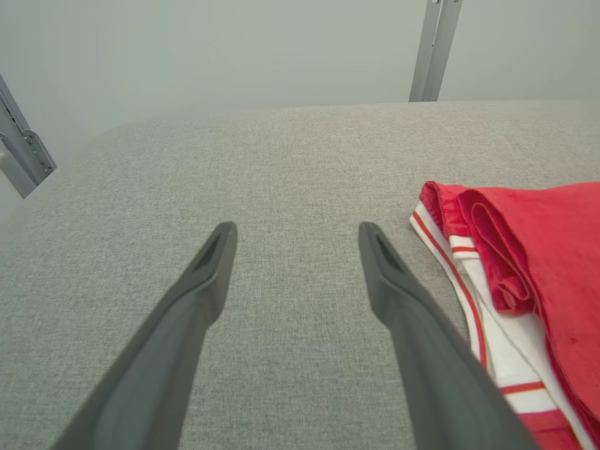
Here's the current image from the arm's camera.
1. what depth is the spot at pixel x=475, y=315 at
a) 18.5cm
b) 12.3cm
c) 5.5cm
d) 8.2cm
a)
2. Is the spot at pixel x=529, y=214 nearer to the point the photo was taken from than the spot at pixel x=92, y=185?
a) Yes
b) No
a)
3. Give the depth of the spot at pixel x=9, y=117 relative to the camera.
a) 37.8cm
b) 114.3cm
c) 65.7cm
c)
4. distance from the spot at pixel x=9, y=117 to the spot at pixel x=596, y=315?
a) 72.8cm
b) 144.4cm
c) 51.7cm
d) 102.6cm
d)
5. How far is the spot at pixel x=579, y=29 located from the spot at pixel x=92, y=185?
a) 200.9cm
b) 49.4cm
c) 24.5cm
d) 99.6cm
d)
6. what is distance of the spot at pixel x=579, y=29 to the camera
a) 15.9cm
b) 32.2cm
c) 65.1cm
c)
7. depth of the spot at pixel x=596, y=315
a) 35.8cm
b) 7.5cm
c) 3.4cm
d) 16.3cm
d)
